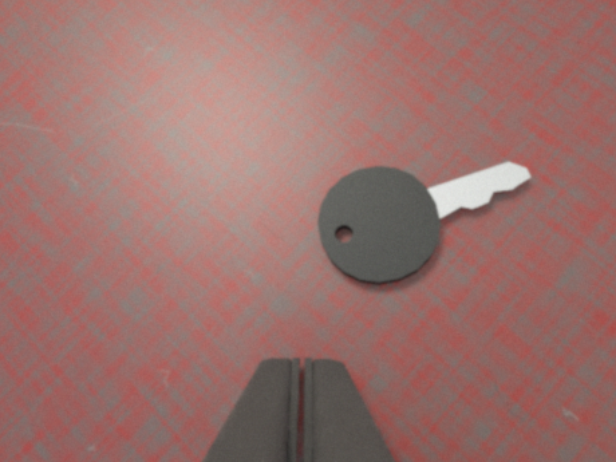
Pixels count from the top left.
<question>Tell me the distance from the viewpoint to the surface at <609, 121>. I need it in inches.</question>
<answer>I'd estimate 5.4 in.</answer>
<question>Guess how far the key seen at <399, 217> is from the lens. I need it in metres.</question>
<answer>About 0.132 m from the camera.</answer>
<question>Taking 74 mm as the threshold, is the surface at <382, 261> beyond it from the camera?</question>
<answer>Yes</answer>
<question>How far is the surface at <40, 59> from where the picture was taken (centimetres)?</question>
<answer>Estimated at 15.9 cm.</answer>
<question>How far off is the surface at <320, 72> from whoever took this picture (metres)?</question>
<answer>Maybe 0.148 m.</answer>
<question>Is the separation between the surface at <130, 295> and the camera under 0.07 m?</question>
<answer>No</answer>
